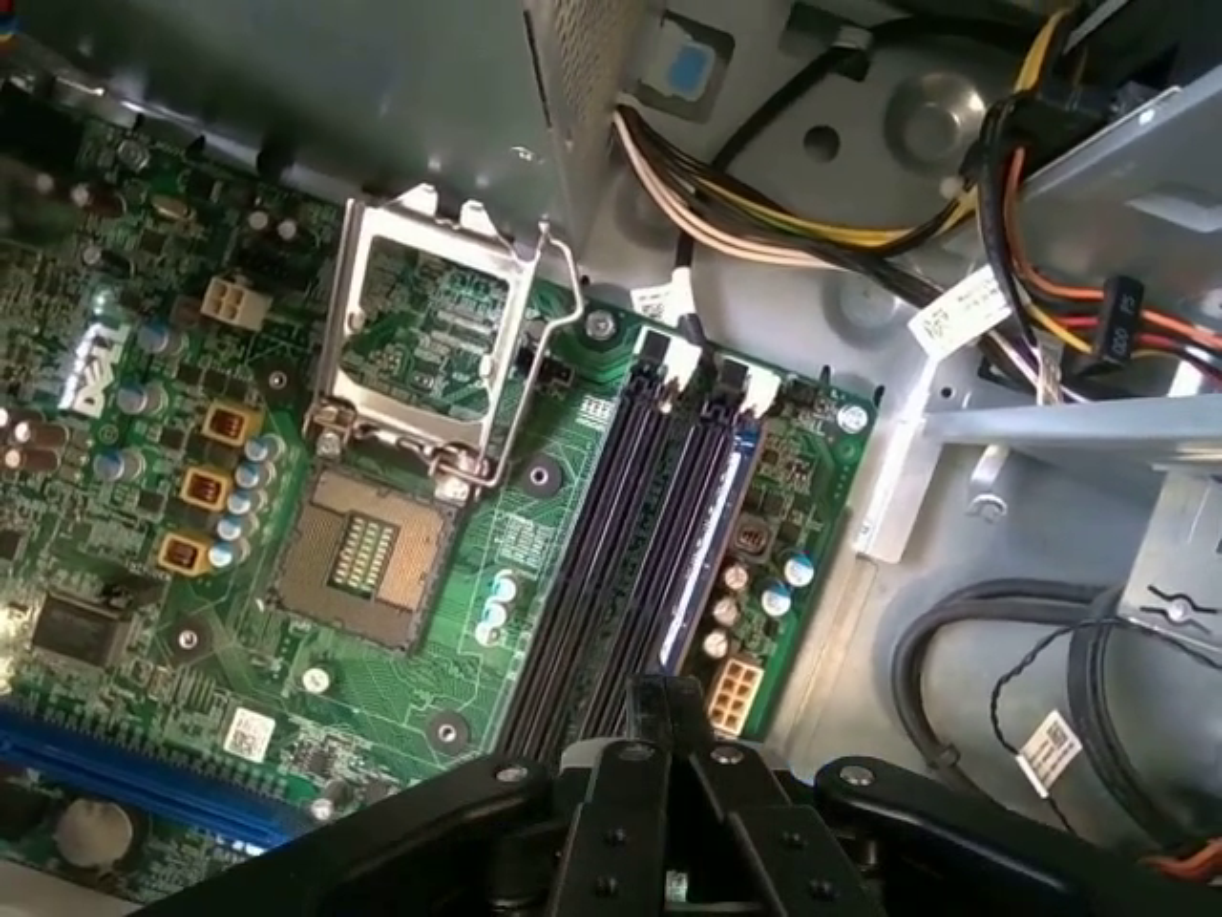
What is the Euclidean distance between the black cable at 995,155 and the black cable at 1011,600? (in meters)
0.119 m
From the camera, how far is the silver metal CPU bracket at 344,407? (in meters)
0.197 m
